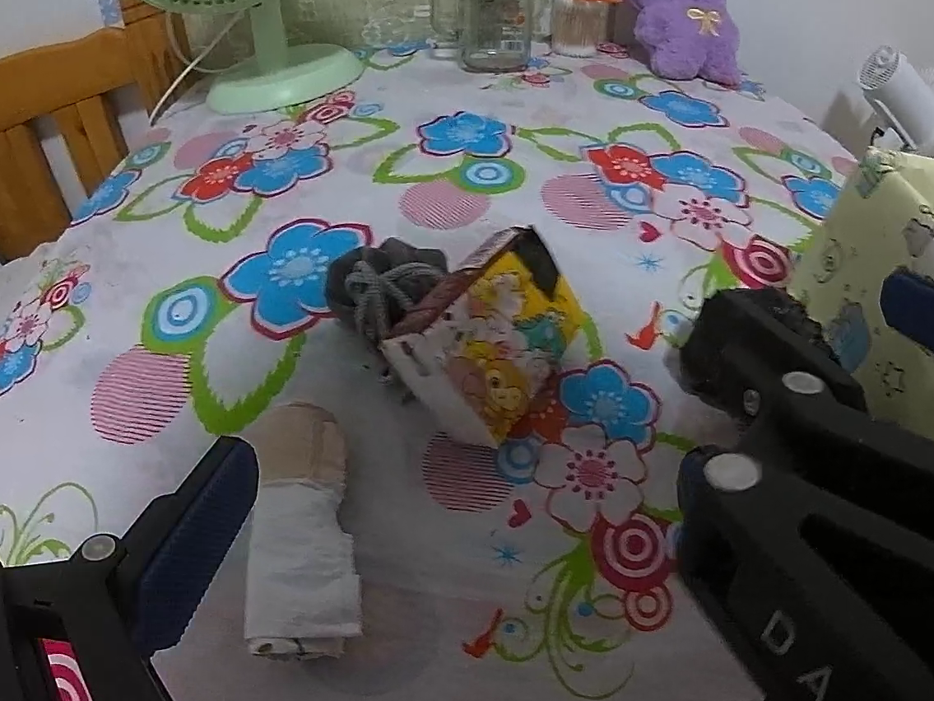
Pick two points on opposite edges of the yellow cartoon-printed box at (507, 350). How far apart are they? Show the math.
Real size ≈ 5.6 cm
Opposite edges: (441, 282), (546, 390)
Apparent size = √((546 - 441)² + (390 - 282)²) = 151 px
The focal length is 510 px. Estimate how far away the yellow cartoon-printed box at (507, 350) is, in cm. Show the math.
Depth = focal length · real size / apparent size = 510 · 5.6 / 151 = 18.9 cm
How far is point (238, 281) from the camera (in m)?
0.254
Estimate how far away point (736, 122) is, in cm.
41.3
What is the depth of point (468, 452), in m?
0.182
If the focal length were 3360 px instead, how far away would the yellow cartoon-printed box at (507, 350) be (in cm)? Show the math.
Depth = focal length · real size / apparent size = 3360 · 5.6 / 151 = 124.6 cm
